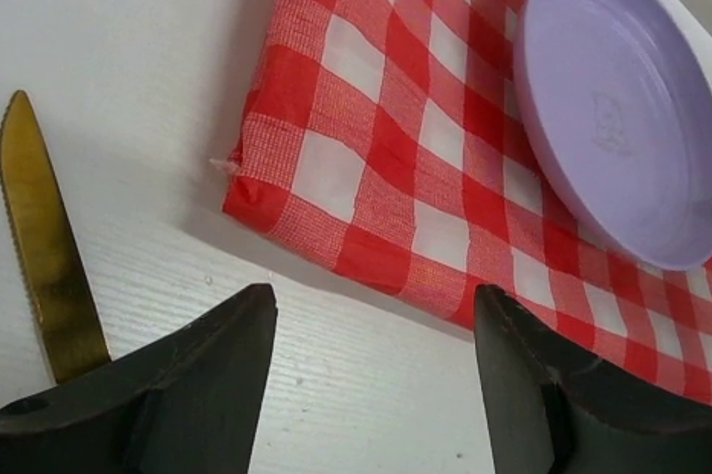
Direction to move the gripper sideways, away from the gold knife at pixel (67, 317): right.
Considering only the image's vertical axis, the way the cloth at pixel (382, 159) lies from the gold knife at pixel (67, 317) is up.
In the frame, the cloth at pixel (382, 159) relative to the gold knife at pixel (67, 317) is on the right.
